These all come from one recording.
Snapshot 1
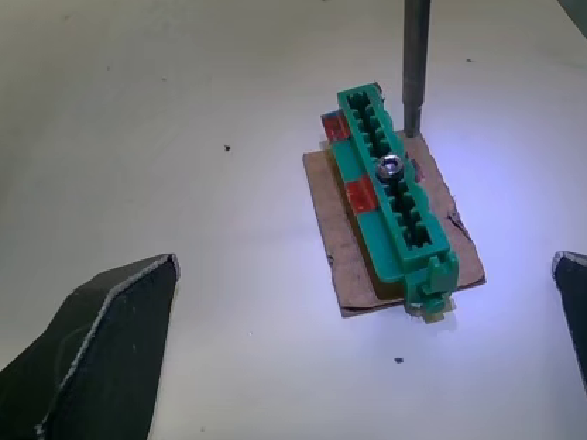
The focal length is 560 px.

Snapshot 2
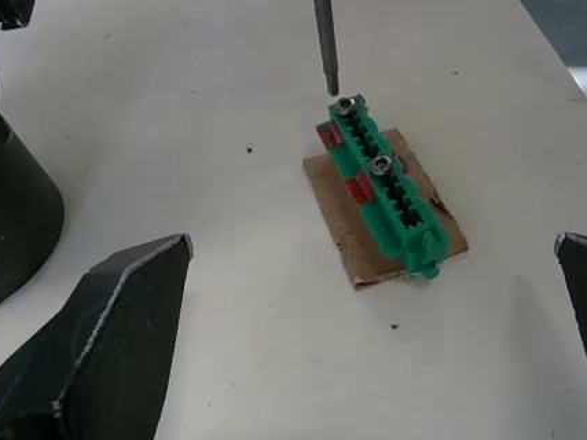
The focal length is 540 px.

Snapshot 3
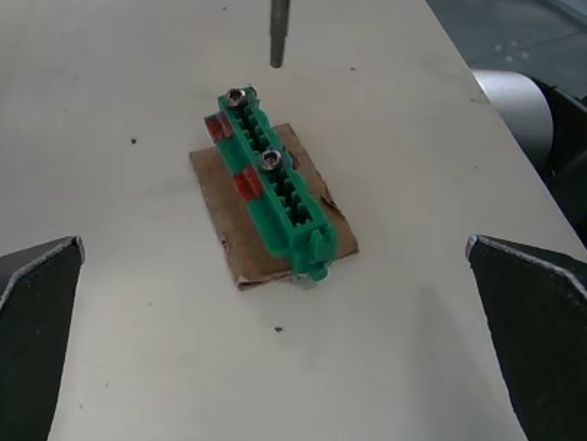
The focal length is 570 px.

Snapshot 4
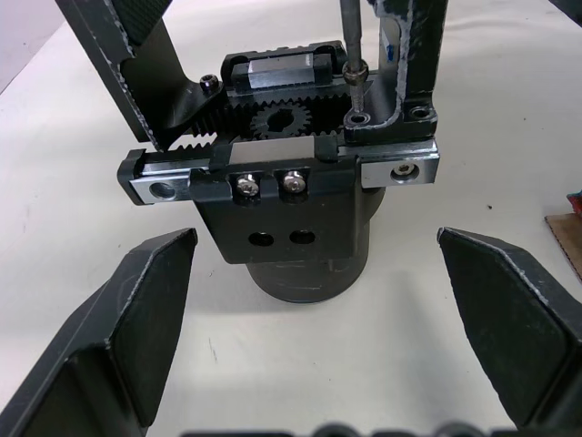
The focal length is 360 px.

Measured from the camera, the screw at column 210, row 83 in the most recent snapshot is 97 millimetres away.
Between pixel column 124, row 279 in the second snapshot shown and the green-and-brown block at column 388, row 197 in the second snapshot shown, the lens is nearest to pixel column 124, row 279 in the second snapshot shown.
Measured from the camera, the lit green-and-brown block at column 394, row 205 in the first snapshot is 99 millimetres away.
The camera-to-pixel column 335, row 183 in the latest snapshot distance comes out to 73 millimetres.
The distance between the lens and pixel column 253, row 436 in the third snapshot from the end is 109 millimetres.
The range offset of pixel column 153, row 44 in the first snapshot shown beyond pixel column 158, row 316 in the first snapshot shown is 61 millimetres.
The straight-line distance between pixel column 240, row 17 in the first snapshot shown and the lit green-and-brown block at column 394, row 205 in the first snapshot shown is 90 millimetres.
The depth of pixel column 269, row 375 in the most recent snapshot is 112 millimetres.
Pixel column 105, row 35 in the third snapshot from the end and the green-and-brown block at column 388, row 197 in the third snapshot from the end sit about 135 millimetres from each other.
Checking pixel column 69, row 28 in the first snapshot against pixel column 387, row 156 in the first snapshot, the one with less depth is pixel column 387, row 156 in the first snapshot.
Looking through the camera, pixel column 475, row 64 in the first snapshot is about 138 millimetres away.
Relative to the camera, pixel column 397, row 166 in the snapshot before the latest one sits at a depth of 146 millimetres.
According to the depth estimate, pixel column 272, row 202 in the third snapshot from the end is 142 millimetres from the camera.
